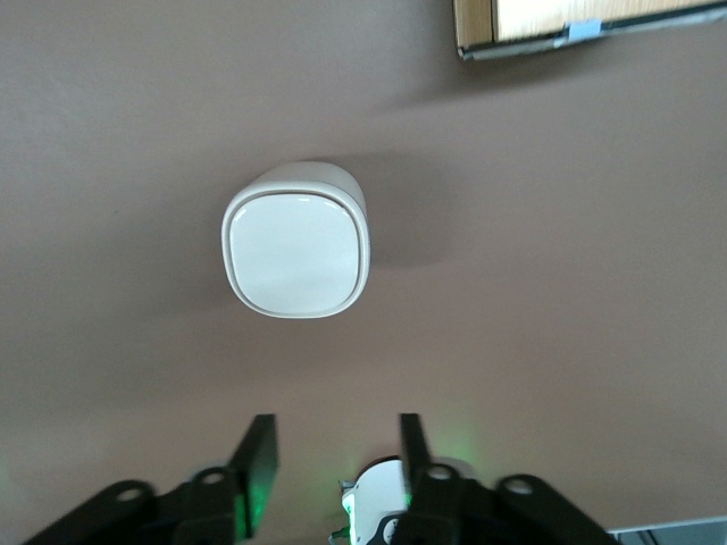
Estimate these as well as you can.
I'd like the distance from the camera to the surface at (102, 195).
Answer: About 0.499 m
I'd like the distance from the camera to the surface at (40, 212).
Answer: About 0.509 m
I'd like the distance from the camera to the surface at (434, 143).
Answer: About 0.470 m
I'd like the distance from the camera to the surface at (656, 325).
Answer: About 0.570 m
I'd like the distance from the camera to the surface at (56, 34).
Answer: About 0.428 m
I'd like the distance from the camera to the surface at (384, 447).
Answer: About 0.670 m
